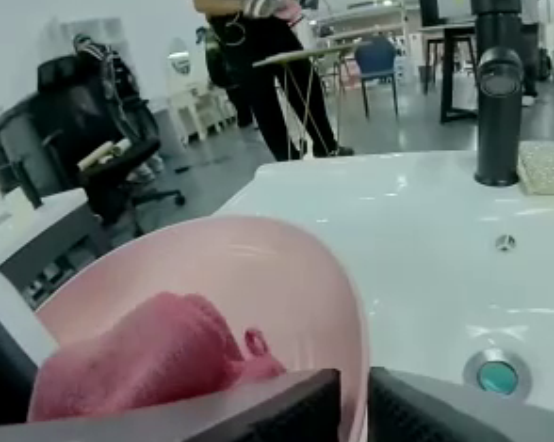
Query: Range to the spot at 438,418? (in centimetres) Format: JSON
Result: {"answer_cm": 5.6}
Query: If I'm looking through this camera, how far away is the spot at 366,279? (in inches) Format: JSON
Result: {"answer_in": 9.7}
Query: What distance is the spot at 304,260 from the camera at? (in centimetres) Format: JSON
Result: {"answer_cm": 16.0}
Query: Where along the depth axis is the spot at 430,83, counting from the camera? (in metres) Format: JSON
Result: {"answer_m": 3.071}
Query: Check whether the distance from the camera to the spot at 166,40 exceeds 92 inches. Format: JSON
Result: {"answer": true}
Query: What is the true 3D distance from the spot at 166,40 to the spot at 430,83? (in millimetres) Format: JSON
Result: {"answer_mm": 3519}
